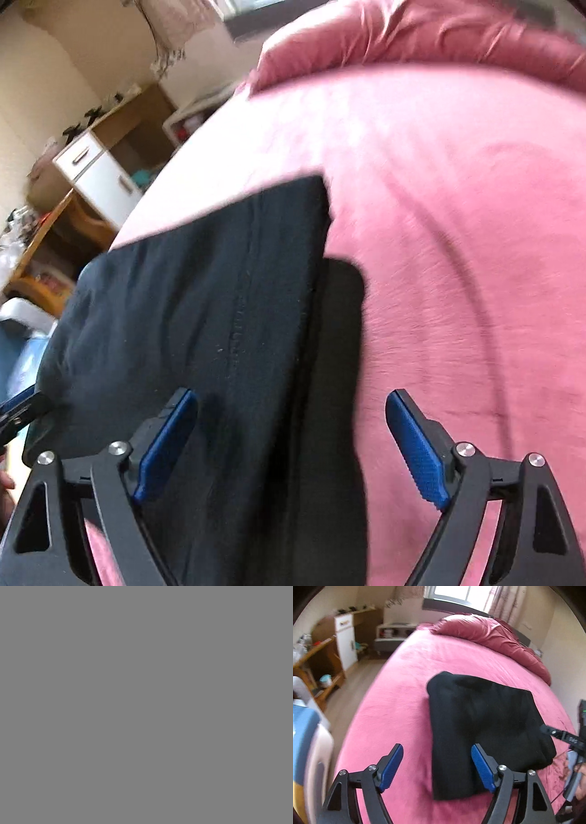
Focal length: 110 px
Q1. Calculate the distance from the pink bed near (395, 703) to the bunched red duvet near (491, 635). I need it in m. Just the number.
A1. 1.011

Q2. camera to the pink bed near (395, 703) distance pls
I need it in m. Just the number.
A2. 0.253

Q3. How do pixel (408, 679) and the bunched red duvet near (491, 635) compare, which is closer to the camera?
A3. pixel (408, 679)

